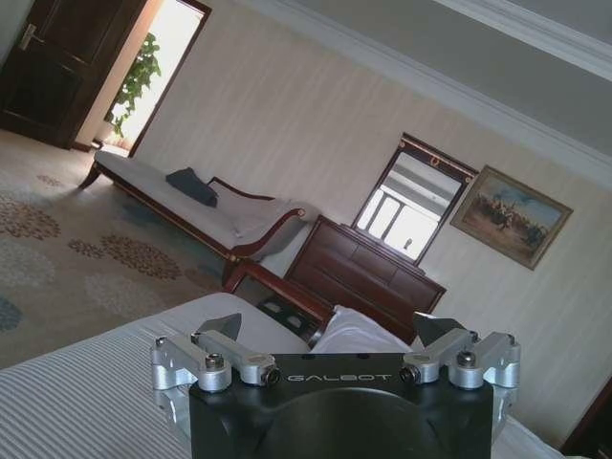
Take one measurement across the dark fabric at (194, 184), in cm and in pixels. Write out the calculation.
Actual span ~ 44.2 cm
Endpoints: (174, 172), (216, 198)
Span in pixels = sqrt((216 - 174)**2 + (198 - 172)**2) = 49 px
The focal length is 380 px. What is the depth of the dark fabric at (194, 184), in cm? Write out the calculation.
Depth = focal length * actual span / span in pixels = 380 * 44.2 / 49 = 342.8 cm
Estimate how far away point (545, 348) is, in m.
3.16
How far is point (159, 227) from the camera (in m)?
3.36
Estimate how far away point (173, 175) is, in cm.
340.7
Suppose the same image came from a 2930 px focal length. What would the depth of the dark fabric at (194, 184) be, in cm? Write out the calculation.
Depth = focal length * actual span / span in pixels = 2930 * 44.2 / 49 = 2643.0 cm
